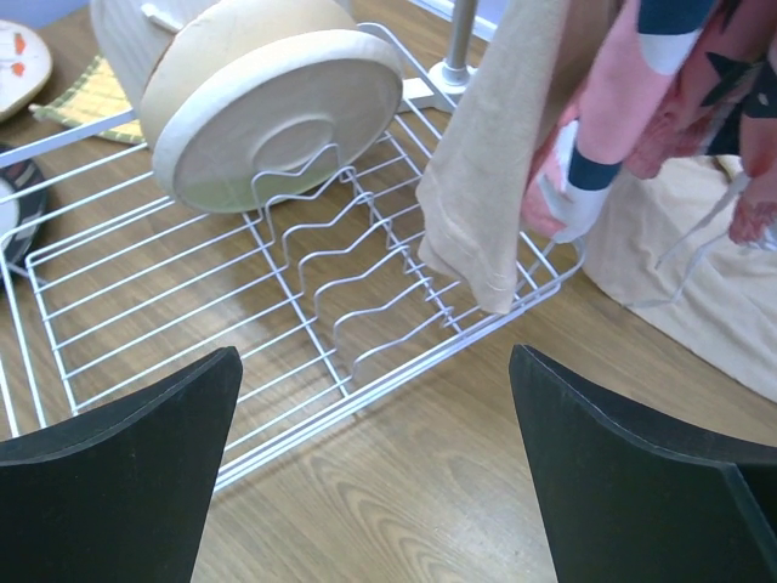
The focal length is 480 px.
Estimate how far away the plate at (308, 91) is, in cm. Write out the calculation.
Actual size ≈ 19.5 cm
Edge pixels: (158, 181), (400, 60)
Size in pixels = √((400 - 158)² + (181 - 60)²) = 271 px
Distance from the camera = focal length × actual size / size in pixels = 480 × 19.5 / 271 = 34.5 cm
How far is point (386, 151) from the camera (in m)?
0.513
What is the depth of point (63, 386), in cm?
39.8
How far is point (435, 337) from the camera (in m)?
0.422
